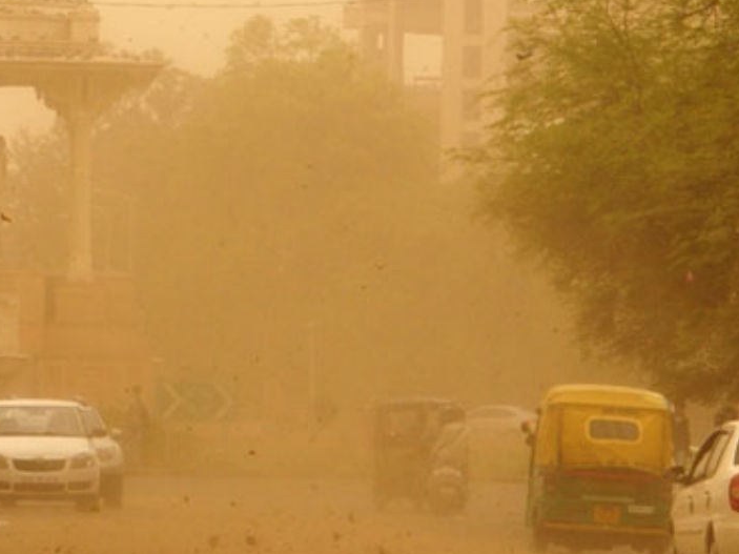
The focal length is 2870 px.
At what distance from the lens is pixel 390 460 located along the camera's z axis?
44.0 meters

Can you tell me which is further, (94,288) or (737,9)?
(94,288)

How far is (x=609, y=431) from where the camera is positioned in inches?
1331

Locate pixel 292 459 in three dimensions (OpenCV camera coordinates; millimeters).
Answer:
(-1761, 4201, 65957)

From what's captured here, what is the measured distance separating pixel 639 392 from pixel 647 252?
8.40 metres

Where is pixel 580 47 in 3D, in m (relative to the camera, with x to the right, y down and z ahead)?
(3.28, -3.56, 44.79)

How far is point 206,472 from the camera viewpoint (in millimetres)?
57929

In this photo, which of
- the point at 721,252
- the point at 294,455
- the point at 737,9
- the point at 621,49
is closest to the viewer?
the point at 737,9

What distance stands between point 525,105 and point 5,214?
1114 inches

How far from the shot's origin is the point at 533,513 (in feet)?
108

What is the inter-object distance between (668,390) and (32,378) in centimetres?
3061

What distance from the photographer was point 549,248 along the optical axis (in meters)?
46.5

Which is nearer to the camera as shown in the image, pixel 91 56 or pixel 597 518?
pixel 597 518

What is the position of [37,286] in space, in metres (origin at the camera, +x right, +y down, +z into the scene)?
(-8.58, 0.24, 73.99)

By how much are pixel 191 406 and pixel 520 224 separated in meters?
9.97

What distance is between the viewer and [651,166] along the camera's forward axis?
3873cm

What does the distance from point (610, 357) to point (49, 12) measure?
30056mm

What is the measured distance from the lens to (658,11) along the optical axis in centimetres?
4616

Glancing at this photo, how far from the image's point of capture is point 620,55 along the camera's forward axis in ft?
145

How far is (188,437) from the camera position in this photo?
62.0 metres

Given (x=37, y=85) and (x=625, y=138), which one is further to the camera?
(x=37, y=85)

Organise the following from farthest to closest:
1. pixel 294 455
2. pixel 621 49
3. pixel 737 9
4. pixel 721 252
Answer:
1. pixel 294 455
2. pixel 621 49
3. pixel 721 252
4. pixel 737 9

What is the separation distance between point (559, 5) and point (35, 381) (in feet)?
97.3
